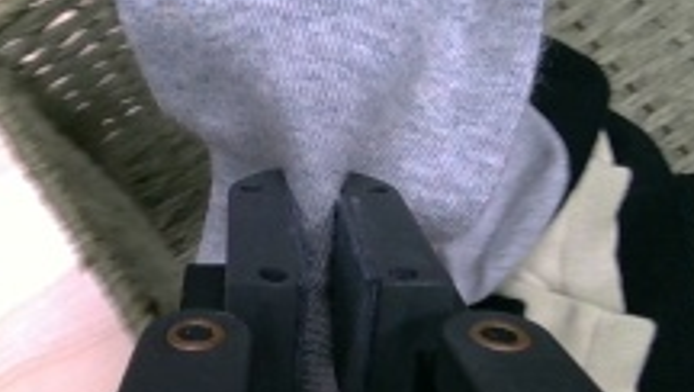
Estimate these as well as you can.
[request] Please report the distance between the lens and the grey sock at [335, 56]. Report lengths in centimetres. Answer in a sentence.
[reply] The camera's distance to the grey sock at [335, 56] comes out to 10.7 centimeters.
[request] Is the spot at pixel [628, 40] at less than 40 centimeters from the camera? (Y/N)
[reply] Y.
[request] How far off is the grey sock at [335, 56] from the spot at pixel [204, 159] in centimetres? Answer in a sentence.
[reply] Going straight from the spot at pixel [204, 159] to the grey sock at [335, 56] covers 17.4 centimeters.
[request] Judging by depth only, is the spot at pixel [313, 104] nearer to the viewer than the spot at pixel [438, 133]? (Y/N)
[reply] Y.
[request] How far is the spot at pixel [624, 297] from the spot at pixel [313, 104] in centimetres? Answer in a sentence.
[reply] The estimated distance from the spot at pixel [313, 104] to the spot at pixel [624, 297] is 17.7 centimeters.
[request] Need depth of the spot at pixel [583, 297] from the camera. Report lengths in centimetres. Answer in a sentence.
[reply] Looking through the camera, the spot at pixel [583, 297] is about 23.9 centimeters away.
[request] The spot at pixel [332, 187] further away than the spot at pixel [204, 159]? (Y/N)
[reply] N.
